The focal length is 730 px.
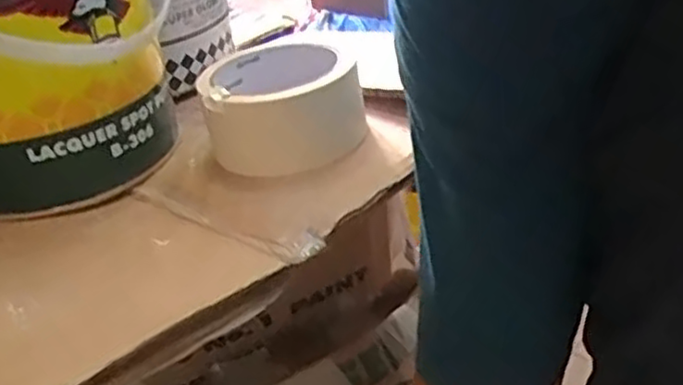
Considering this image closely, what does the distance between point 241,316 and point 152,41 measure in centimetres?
18.1

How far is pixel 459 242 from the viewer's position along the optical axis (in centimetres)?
31.5

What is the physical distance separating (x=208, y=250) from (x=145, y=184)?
0.091 meters

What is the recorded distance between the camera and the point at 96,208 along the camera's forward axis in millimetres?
419

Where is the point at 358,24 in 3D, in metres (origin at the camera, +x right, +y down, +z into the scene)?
(0.043, -0.420, 1.821)

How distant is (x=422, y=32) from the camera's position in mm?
266

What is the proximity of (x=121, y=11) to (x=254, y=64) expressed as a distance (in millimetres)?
94

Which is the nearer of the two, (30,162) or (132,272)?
(132,272)

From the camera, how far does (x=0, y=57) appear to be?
0.334 meters

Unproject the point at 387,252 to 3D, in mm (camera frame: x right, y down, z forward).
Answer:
(38, 49, 600)

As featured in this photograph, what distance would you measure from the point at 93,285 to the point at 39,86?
0.102m

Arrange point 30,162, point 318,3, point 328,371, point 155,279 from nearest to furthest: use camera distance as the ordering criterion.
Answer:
point 155,279 → point 30,162 → point 328,371 → point 318,3

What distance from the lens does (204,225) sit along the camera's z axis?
39.1 cm

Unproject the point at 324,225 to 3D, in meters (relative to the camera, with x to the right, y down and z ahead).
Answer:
(-0.009, 0.017, 0.376)

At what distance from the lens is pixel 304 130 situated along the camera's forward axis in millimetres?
411

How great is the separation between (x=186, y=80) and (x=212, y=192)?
18.0 cm

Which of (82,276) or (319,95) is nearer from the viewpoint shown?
(82,276)

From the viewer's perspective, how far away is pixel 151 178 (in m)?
0.440

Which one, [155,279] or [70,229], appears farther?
[70,229]

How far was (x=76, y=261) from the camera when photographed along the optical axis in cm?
37.4

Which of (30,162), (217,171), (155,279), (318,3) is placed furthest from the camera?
(318,3)

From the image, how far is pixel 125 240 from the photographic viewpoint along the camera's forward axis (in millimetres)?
387

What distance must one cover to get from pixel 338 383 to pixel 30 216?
0.251 m
